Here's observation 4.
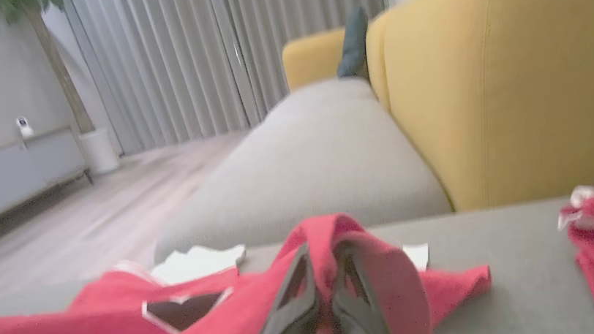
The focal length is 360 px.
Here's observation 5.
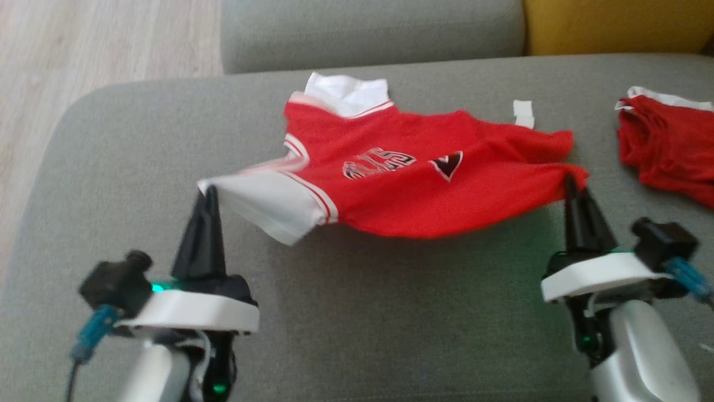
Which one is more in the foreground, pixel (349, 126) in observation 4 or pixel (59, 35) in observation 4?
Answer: pixel (349, 126) in observation 4
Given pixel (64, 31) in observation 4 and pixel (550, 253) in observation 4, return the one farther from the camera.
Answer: pixel (64, 31) in observation 4
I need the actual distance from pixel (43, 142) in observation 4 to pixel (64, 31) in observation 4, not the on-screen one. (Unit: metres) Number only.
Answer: 1.6
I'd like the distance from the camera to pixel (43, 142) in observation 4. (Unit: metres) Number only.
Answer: 2.8
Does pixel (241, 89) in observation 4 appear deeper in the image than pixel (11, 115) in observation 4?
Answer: yep
